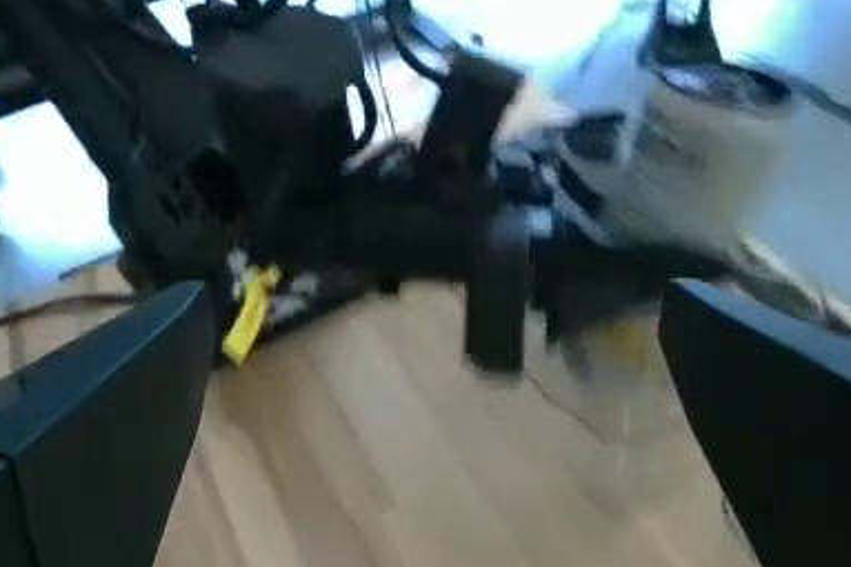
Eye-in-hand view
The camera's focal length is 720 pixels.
Operator: Give me the depth of the white can located at (703, 143). I need it in cm. Roughly is fine. Tell me briefly.
Robot: The z-distance from the camera to the white can located at (703, 143) is 28 cm.
Operator: gripper aperture needed for the white can located at (703, 143), in cm? Roughly is fine. Tell me briefly.
Robot: The white can located at (703, 143) measures 6 cm across.
